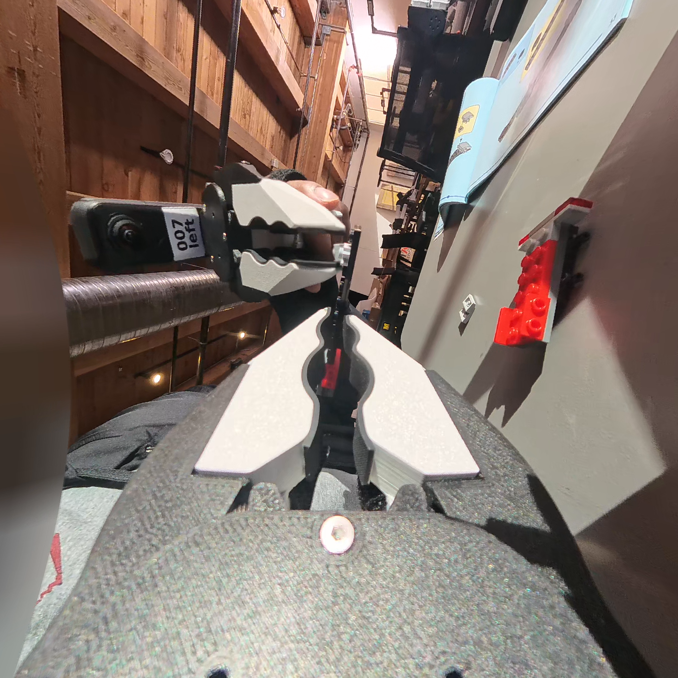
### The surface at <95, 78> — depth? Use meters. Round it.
2.2 metres

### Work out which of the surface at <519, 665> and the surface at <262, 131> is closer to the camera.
the surface at <519, 665>

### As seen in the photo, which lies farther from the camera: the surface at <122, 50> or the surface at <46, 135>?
the surface at <122, 50>

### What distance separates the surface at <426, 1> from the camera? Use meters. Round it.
0.9 metres

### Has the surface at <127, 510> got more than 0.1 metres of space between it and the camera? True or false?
false

